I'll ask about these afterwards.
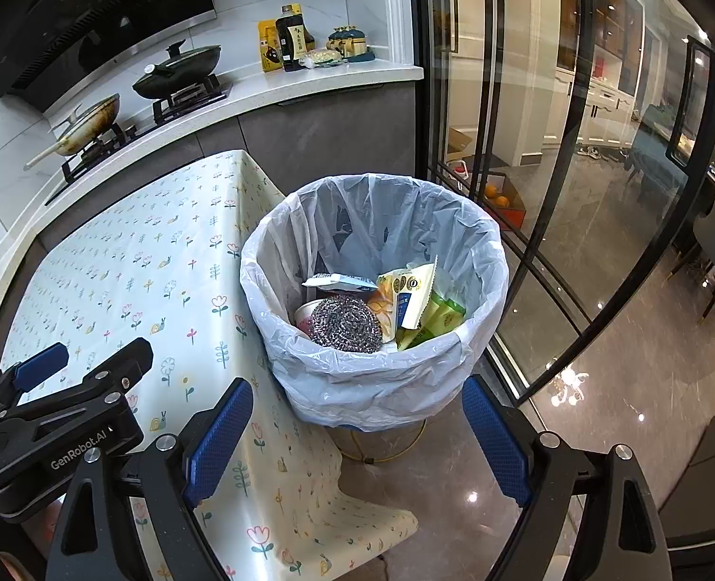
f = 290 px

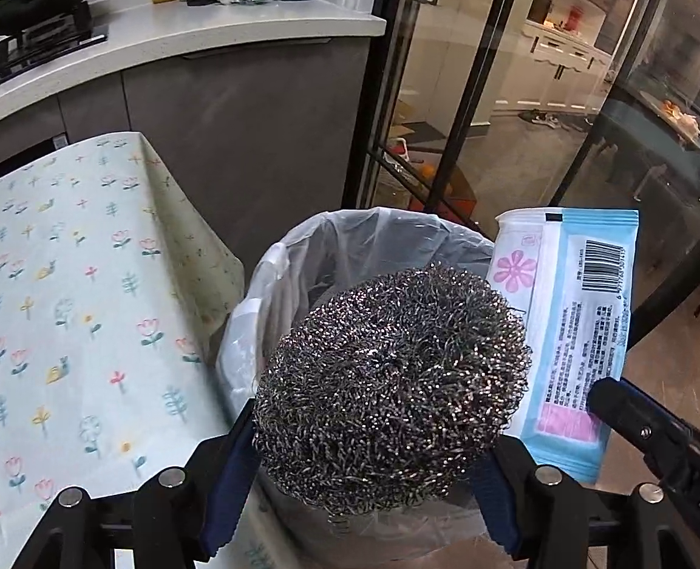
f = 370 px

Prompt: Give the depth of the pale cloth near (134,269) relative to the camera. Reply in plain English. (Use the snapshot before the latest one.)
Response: From where the picture was taken, the pale cloth near (134,269) is about 30.0 cm away.

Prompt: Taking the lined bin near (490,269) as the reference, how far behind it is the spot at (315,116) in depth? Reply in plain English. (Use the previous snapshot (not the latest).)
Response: Along the depth axis, the spot at (315,116) lies beyond the lined bin near (490,269) by 43.6 cm.

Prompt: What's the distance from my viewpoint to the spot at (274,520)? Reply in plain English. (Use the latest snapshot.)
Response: The distance from the camera to the spot at (274,520) comes out to 16.7 cm.

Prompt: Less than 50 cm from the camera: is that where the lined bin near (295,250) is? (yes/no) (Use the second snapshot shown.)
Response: yes

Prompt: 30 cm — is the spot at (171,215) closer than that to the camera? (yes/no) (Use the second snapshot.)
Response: no

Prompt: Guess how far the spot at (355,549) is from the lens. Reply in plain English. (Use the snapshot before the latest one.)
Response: The distance between the lens and the spot at (355,549) is 19.7 cm.

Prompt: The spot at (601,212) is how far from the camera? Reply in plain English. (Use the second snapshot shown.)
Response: The spot at (601,212) sits 16.4 cm from the camera.

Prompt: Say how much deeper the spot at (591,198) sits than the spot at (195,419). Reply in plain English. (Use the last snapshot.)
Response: From the viewpoint, the spot at (591,198) is farther than the spot at (195,419) by approximately 31.5 cm.

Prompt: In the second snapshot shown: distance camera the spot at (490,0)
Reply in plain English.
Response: In camera coordinates, the spot at (490,0) has a depth of 48.1 cm.

